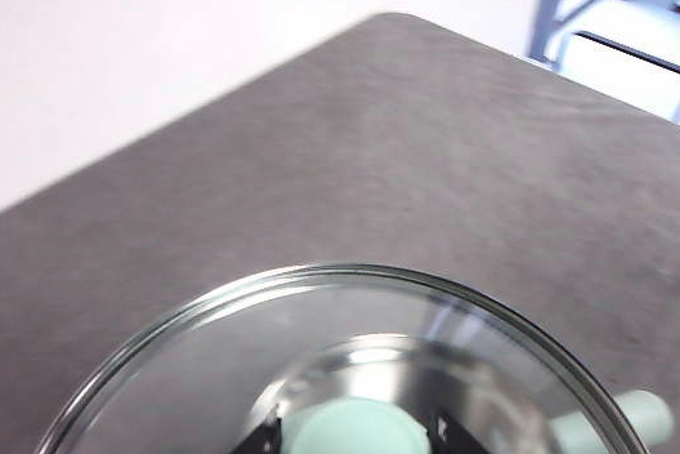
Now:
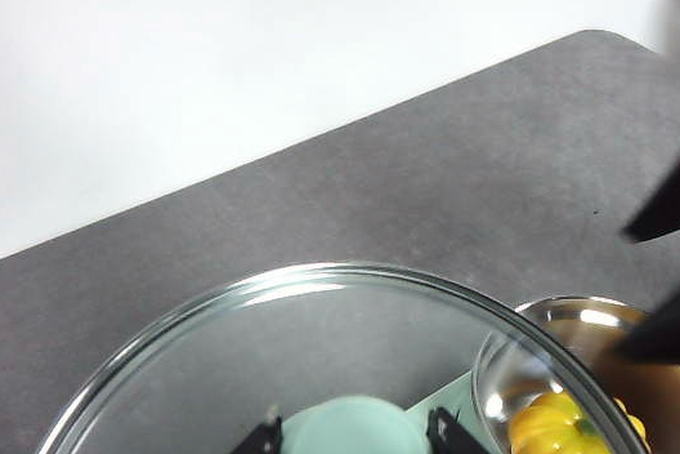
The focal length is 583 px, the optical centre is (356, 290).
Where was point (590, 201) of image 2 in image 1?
[401, 199]
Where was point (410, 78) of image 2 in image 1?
[187, 87]
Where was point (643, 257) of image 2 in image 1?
[461, 251]
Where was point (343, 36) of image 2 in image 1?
[81, 49]
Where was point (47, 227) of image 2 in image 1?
out of view
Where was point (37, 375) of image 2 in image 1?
out of view
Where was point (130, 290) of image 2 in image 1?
out of view
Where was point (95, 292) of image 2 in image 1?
out of view
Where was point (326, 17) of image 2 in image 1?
[50, 29]
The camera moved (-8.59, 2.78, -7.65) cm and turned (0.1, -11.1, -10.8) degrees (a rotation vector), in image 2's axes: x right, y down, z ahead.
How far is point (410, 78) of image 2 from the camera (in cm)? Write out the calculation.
Match in image 1: (187, 87)
Lens distortion: small
Without the rotation = (187, 87) rotated by (-0.1, 11.1, 10.8) degrees = (343, 77)
Disparity in x = 343 - 410 = -67 px
Pixels from centre = 343 - 356 = -13 px
Depth = (focal length * move right - pixels from centre * move ahead) / disparity = (583 * (-8.59) - (-13) * (-7.65)) / (-67) = (-5007.97 - 99.45) / (-67) = -5107.42 / (-67) = 76.2 cm
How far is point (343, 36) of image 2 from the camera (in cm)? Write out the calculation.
Match in image 1: (81, 49)
Lens distortion: small
Without the rotation = (81, 49) rotated by (-0.1, 11.1, 10.8) degrees = (254, 31)
Disparity in x = 254 - 343 = -89 px
Pixels from centre = 254 - 356 = -102 px
Depth = (focal length * move right - pixels from centre * move ahead) / disparity = (583 * (-8.59) - (-102) * (-7.65)) / (-89) = (-5007.97 - 780.3) / (-89) = -5788.27 / (-89) = 65.0 cm
